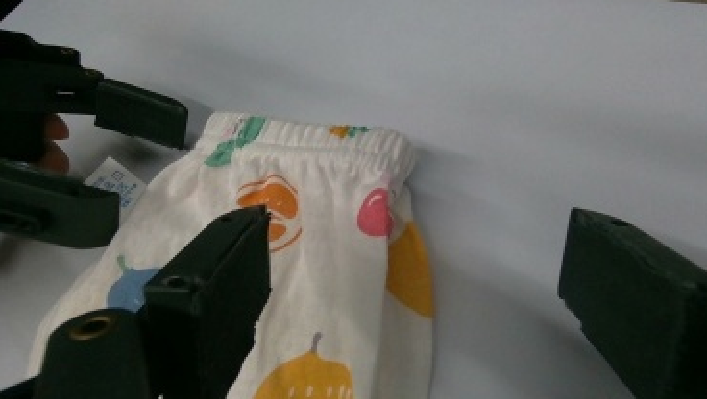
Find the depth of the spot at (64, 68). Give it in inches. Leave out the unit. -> 7.5
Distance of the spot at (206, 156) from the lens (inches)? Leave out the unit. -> 6.1
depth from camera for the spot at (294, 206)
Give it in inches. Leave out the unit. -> 5.1
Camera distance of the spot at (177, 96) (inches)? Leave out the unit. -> 9.6
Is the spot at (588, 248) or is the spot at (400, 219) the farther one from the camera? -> spot at (400, 219)
